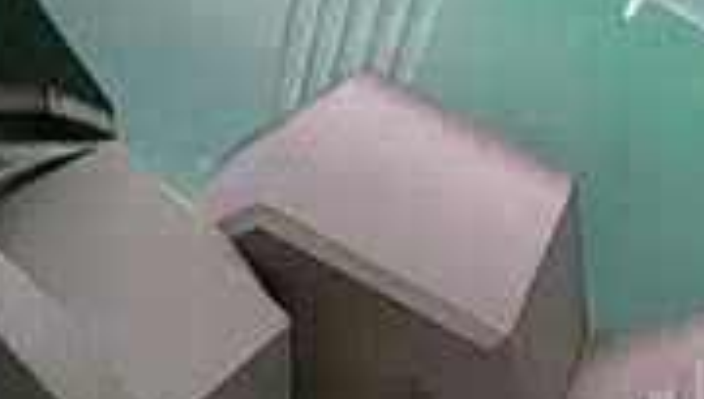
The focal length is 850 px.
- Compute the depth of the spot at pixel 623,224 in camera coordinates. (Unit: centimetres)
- 18.8 cm or so.
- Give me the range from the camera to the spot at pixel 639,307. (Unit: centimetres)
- Approximately 20.2 cm.
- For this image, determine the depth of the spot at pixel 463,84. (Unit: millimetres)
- 183 mm or so.
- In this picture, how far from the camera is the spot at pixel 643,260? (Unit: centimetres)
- The spot at pixel 643,260 sits about 19.2 cm away.
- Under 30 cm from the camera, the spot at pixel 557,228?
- yes
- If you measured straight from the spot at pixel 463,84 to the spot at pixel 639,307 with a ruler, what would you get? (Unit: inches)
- Just about 2.8 in.
